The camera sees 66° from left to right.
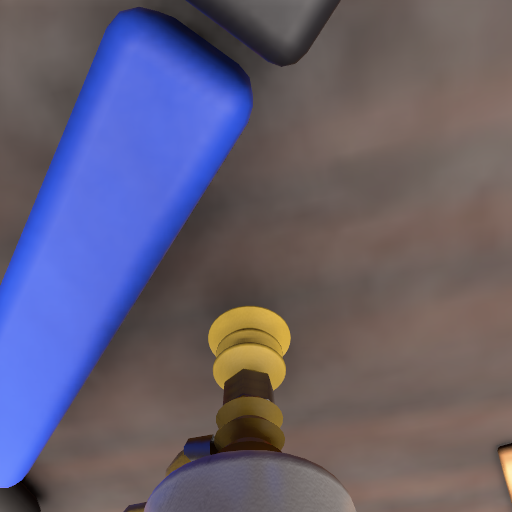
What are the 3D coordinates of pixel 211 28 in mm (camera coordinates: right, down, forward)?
(-9, -46, 78)

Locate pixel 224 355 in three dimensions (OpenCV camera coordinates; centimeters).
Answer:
(-0.8, 2.6, 10.3)

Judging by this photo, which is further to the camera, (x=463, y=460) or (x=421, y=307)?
(x=463, y=460)

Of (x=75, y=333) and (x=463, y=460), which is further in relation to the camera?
(x=463, y=460)

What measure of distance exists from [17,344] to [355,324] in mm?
87

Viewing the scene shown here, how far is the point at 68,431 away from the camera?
138 mm

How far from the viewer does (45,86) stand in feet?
0.272

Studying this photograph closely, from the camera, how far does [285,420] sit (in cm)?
13.7

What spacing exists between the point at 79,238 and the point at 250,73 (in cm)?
4.8

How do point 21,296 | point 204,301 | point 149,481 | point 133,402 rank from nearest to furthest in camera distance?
1. point 21,296
2. point 204,301
3. point 133,402
4. point 149,481

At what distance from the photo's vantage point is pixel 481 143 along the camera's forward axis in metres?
0.090

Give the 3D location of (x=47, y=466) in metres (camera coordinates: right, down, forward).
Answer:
(-0.079, 0.080, 0.148)

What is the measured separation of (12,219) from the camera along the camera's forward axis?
98 mm

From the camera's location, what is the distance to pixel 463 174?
0.094m

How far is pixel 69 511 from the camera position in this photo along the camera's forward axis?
16.4cm

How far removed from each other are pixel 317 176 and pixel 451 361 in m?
0.077

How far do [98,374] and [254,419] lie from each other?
6.4cm

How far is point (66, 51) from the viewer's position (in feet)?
0.262

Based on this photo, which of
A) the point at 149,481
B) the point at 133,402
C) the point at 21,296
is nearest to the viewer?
the point at 21,296

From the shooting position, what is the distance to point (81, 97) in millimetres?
62

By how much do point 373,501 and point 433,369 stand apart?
0.251 feet

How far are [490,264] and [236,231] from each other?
70 mm
